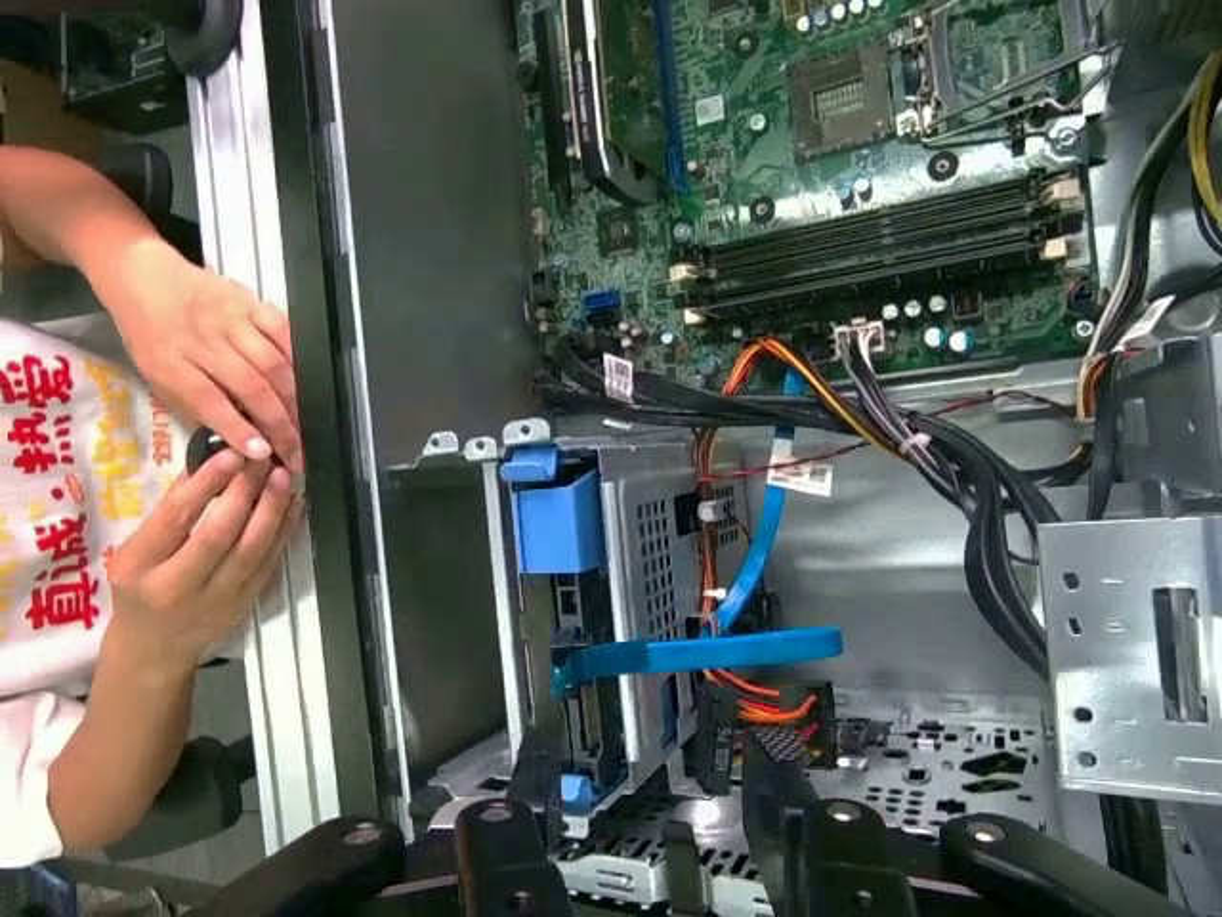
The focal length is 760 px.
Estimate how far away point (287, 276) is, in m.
0.256
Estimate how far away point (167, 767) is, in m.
0.597
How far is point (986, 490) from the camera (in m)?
0.238
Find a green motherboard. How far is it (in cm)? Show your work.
Pixel: (863, 161)
Edges: (533, 192), (1085, 192)
Apparent span = 1085 - 533 = 552 px
Actual span ~ 24.6 cm
Distance from the camera = focal length * actual span / apparent span = 760 * 24.6 / 552 = 33.9 cm
